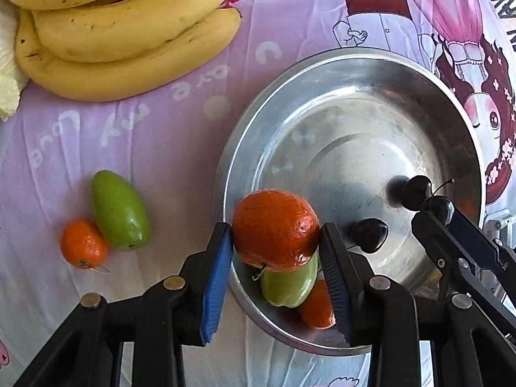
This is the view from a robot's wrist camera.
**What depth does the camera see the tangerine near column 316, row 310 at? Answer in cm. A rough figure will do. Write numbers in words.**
eighteen centimetres

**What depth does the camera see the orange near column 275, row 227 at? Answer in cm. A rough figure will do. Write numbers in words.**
eleven centimetres

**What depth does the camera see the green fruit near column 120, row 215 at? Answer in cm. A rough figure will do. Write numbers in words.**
sixteen centimetres

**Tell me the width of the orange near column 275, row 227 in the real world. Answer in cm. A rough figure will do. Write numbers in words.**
four centimetres

